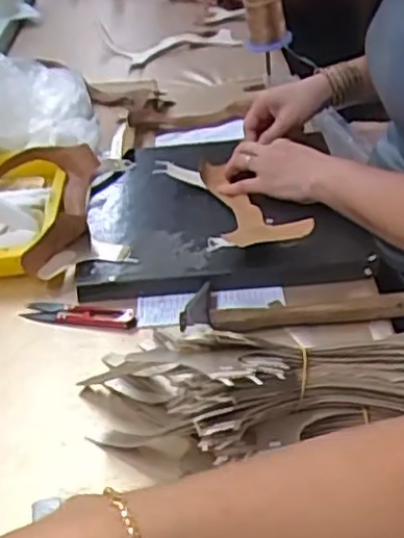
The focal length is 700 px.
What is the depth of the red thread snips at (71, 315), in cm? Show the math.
Edges: (22, 312), (136, 322)
Actual span ≈ 11.4 cm
Span in pixels = sqrt((136 - 22)^2 + (322 - 312)^2) = 114 px
Depth = focal length * actual span / span in pixels = 700 * 11.4 / 114 = 70.0 cm
